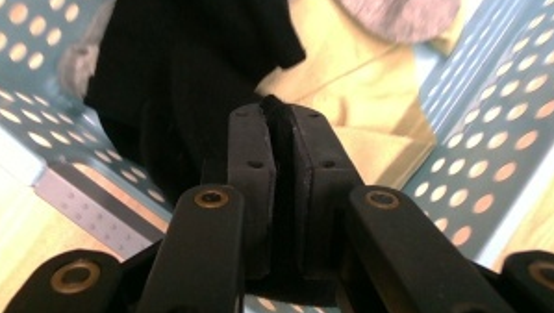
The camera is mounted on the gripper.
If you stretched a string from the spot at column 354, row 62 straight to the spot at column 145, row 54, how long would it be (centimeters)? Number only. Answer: 11.1
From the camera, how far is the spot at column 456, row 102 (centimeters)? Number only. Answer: 22.9
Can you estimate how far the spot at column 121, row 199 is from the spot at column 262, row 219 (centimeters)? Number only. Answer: 8.4
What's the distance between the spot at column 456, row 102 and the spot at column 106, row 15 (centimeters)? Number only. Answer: 19.6
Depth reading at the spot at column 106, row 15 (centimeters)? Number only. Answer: 20.3
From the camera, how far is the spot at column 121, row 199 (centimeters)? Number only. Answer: 15.0
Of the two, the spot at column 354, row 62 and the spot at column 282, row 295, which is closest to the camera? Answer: spot at column 282, row 295
